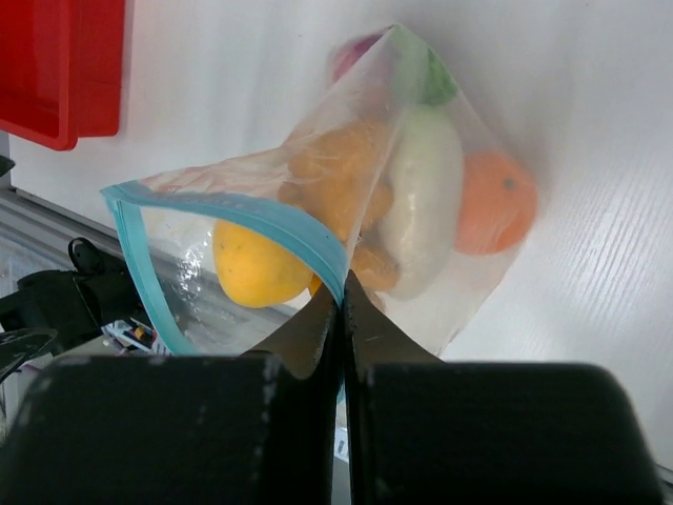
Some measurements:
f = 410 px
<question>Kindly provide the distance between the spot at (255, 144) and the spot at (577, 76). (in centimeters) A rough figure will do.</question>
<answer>29 centimeters</answer>
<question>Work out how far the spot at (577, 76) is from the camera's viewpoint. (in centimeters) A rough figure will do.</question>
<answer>30 centimeters</answer>
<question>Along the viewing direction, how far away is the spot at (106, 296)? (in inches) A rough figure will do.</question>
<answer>19 inches</answer>
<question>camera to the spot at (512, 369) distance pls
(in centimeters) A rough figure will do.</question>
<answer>3 centimeters</answer>
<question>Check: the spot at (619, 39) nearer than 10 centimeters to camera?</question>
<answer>nope</answer>
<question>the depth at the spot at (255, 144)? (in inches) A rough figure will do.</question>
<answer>17 inches</answer>
